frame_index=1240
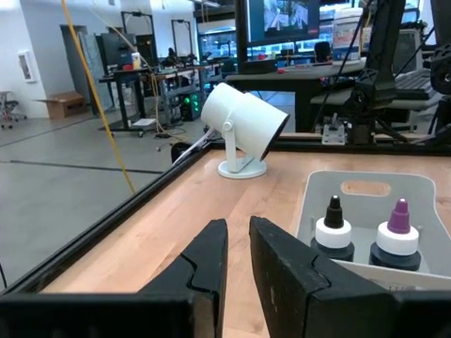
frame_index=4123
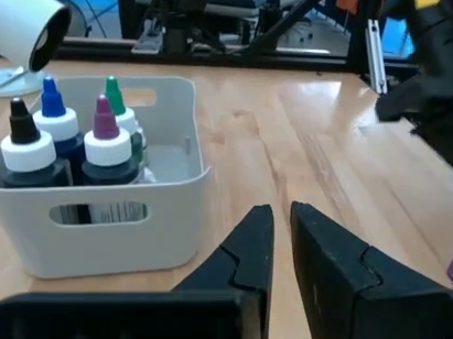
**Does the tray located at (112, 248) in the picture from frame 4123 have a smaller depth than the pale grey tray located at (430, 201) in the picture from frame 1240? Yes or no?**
Yes

